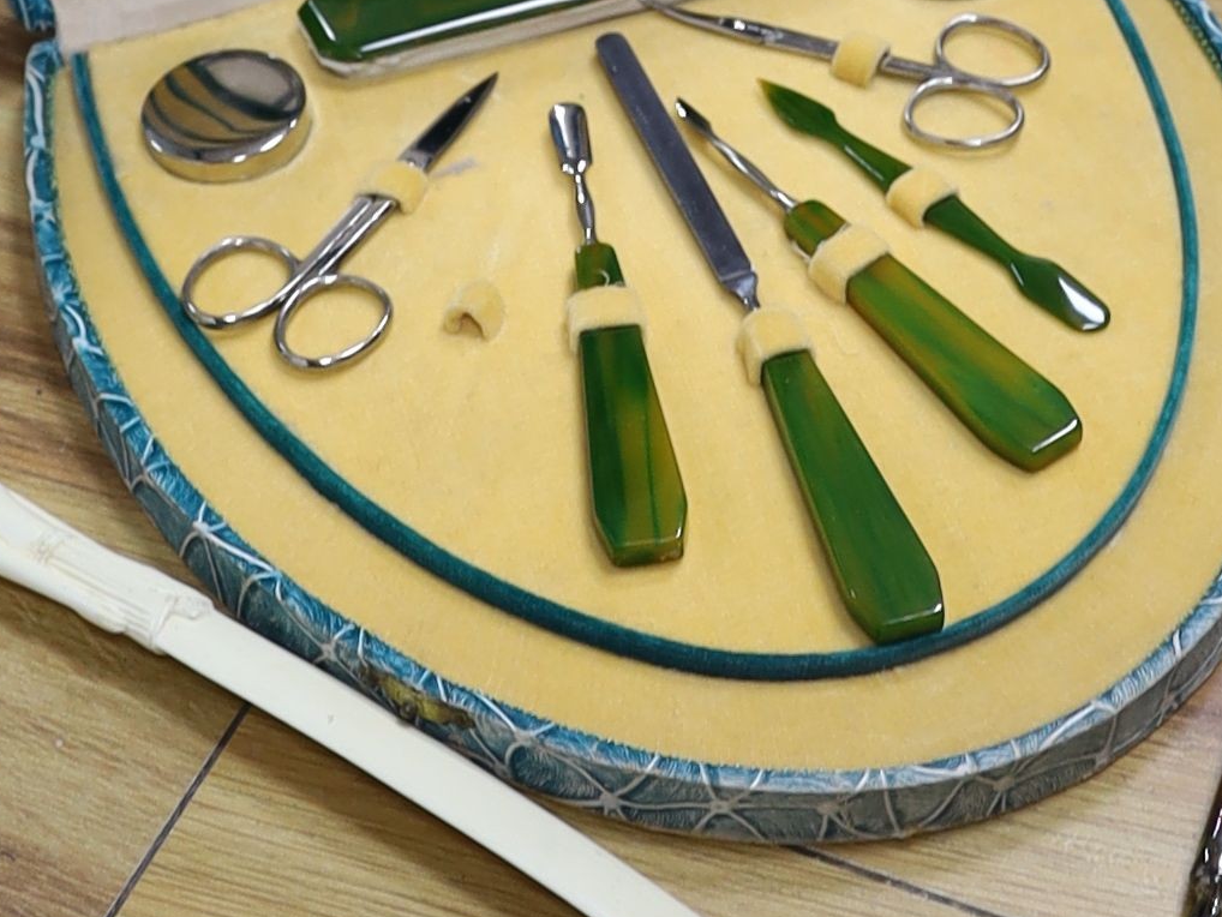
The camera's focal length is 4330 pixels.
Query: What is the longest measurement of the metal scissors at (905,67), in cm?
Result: 8.3 centimetres
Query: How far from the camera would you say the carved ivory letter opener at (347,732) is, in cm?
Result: 77.7 centimetres
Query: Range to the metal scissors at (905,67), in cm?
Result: 88.0 centimetres
